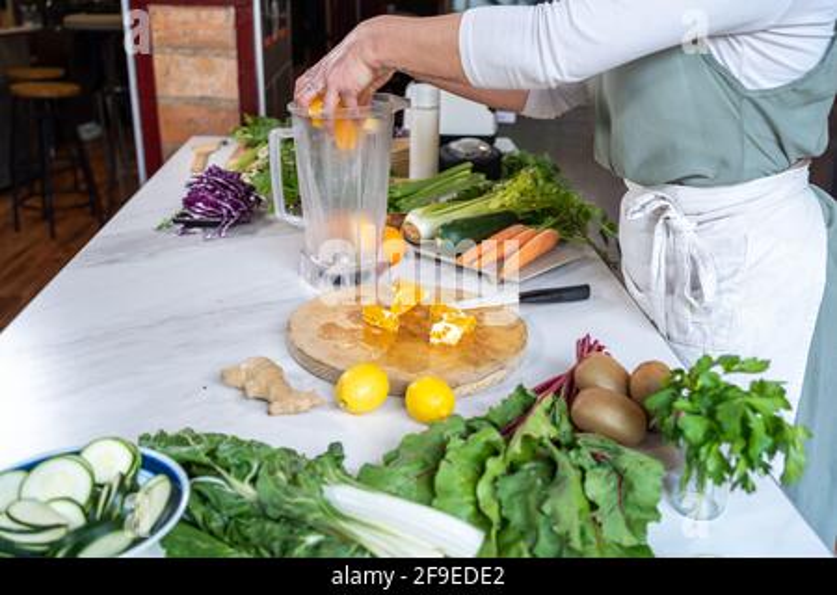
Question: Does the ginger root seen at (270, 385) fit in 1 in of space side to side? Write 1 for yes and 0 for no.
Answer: 0

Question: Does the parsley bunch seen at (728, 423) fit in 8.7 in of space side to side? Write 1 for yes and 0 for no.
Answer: 1

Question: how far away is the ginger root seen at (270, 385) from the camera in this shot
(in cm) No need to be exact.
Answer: 175 cm

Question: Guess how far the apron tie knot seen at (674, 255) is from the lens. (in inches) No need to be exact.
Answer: 80 in

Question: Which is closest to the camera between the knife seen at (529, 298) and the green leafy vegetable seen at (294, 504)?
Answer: the green leafy vegetable

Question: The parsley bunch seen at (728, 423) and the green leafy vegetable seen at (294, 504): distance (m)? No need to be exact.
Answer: 0.47 m

